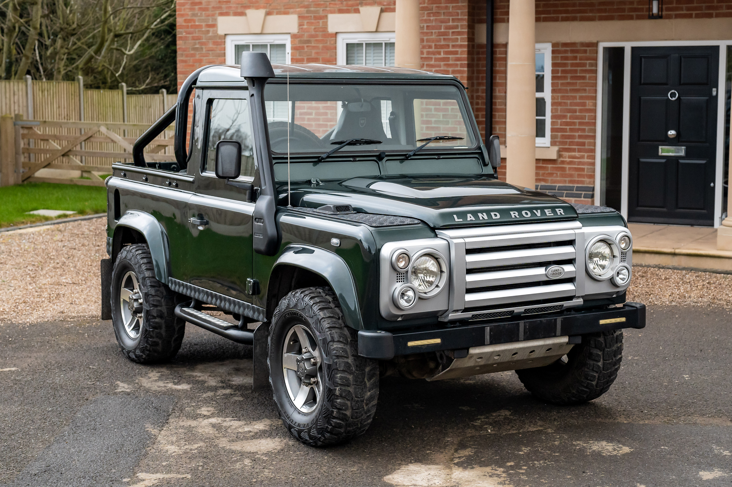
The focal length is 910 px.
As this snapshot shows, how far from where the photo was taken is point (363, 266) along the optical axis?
4.47 m

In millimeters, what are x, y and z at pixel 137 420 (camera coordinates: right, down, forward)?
(-1341, 1041, 5340)

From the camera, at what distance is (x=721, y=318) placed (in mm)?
7973

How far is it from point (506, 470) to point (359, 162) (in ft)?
6.93

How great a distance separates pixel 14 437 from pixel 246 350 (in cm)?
238

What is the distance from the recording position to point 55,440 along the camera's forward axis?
503cm

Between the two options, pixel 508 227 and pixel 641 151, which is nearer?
pixel 508 227

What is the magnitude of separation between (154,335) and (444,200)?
2583mm

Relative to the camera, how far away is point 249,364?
677 cm

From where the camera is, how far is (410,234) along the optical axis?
4520 millimetres

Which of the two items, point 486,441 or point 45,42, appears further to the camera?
point 45,42

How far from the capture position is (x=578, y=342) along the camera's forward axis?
498 cm

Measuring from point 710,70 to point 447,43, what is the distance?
3.52 m

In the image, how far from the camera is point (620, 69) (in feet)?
40.4

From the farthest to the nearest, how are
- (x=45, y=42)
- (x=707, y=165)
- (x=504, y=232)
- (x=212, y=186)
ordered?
1. (x=45, y=42)
2. (x=707, y=165)
3. (x=212, y=186)
4. (x=504, y=232)

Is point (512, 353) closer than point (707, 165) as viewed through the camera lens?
Yes

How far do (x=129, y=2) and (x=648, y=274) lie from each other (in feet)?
71.0

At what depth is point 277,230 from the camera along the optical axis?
5.17 meters

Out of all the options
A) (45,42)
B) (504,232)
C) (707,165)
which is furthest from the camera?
(45,42)

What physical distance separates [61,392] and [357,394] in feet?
7.69

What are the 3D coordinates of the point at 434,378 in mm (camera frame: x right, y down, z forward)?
(370, 727, 4883)

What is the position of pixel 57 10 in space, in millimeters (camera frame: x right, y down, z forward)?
(-8172, -6188, 24109)

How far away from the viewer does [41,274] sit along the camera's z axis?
1023 cm
